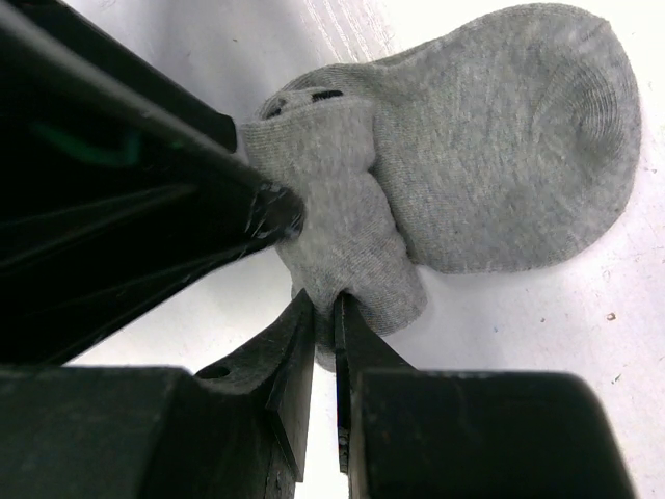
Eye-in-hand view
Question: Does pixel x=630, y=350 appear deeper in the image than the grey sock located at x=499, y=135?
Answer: Yes.

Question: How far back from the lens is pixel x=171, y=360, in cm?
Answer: Maybe 19.7 cm.

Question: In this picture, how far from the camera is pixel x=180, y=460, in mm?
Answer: It's about 32 mm away.

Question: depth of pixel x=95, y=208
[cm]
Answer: I'd say 7.6 cm.

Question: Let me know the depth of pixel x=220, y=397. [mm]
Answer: 41 mm from the camera.

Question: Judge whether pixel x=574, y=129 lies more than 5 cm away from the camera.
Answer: Yes.

